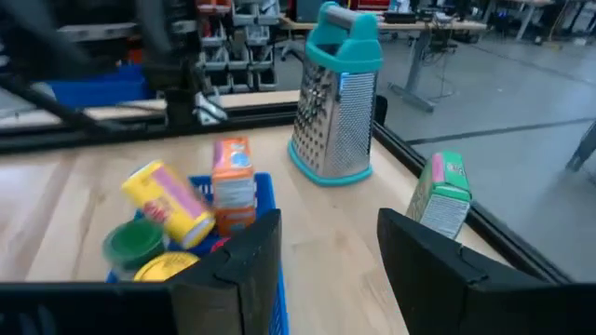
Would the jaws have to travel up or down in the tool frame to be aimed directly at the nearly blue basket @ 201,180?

down

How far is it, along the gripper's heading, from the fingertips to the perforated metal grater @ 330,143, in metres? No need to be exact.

0.33 m

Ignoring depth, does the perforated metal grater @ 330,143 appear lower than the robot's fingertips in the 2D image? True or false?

false

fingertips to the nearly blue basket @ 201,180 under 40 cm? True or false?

true

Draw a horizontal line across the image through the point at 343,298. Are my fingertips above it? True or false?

true

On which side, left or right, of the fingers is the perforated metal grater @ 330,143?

right

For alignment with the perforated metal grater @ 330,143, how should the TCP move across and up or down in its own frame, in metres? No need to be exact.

right by 0.03 m, then down by 0.06 m

